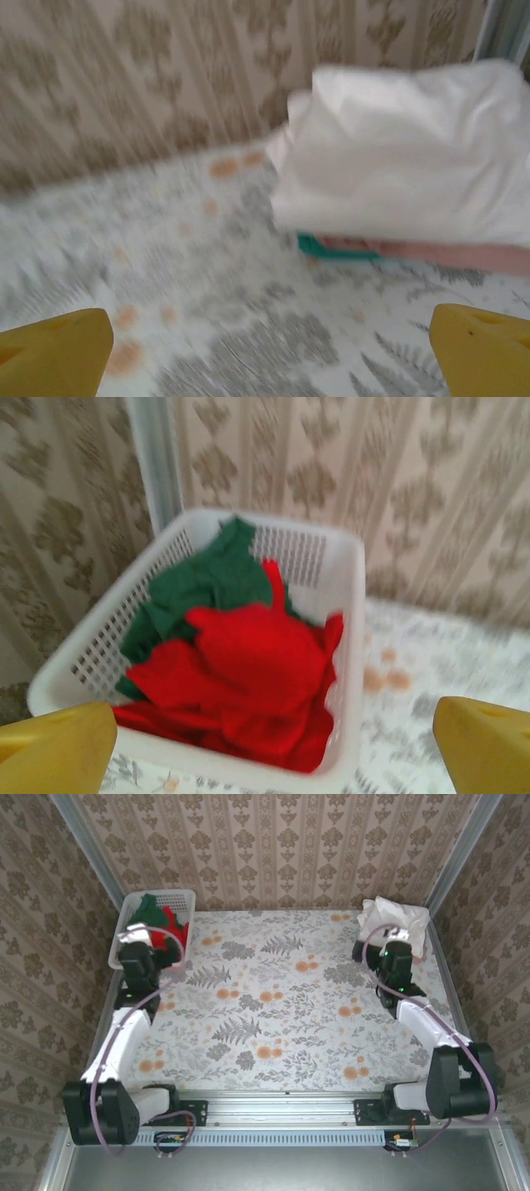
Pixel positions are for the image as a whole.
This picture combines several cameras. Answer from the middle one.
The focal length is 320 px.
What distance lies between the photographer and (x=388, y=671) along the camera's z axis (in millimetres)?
413

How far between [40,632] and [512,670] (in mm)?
579

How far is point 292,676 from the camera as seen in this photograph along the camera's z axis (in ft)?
0.925

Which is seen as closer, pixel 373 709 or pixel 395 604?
pixel 373 709

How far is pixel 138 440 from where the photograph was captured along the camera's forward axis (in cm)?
42.4

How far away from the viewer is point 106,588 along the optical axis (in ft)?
1.413

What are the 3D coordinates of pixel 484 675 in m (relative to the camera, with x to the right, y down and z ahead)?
(0.284, 0.104, 0.417)

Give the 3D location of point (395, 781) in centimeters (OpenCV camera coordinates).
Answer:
(12.8, 18.6, 31.8)

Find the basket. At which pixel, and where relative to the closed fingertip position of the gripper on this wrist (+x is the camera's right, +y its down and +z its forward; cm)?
(92, 654), offset (-17.0, 2.2, 21.4)

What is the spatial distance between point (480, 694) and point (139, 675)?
0.400 meters

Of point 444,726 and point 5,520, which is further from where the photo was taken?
point 5,520

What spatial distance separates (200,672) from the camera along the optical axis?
0.951 ft

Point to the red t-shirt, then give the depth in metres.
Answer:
(249, 670), 0.281 metres

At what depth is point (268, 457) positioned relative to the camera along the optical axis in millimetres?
435

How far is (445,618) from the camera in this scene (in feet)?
1.610

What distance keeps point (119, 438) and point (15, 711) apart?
33.0 centimetres

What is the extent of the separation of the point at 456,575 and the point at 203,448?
0.411m

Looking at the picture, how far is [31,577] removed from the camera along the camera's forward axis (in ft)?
1.036

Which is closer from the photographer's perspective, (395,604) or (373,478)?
(373,478)
